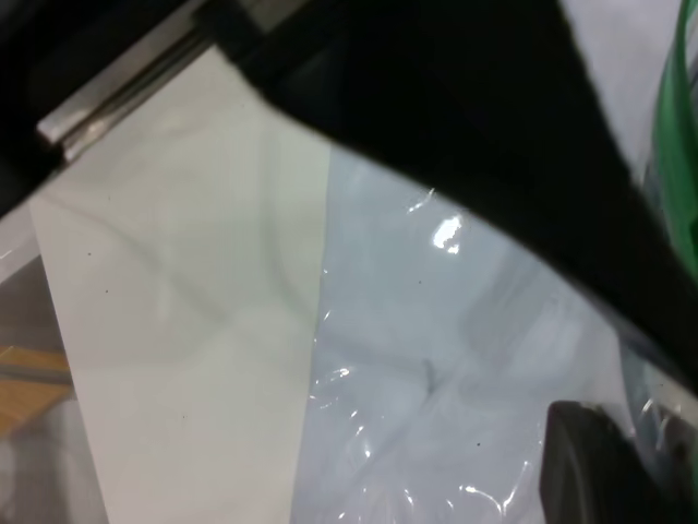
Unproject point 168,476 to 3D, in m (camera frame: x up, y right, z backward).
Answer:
(-0.100, -0.083, -0.319)

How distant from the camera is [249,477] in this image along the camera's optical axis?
29.7cm

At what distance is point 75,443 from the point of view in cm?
69.8

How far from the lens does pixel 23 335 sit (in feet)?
3.543

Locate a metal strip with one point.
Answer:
(122, 95)

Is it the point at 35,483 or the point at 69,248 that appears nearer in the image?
the point at 69,248

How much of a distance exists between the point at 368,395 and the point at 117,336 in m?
0.153

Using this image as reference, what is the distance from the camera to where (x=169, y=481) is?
1.043 feet

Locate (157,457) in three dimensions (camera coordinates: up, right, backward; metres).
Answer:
(-0.092, -0.090, -0.324)

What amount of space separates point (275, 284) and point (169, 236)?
0.076m

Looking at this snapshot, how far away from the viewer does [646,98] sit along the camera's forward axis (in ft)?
0.826

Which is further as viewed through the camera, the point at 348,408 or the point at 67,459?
the point at 67,459

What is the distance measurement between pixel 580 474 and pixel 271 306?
8.88 inches

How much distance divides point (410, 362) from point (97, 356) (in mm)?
183

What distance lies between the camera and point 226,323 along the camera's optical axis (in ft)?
1.060

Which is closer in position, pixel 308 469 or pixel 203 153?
pixel 308 469

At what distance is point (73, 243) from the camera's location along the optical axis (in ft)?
1.274

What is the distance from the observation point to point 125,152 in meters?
0.383
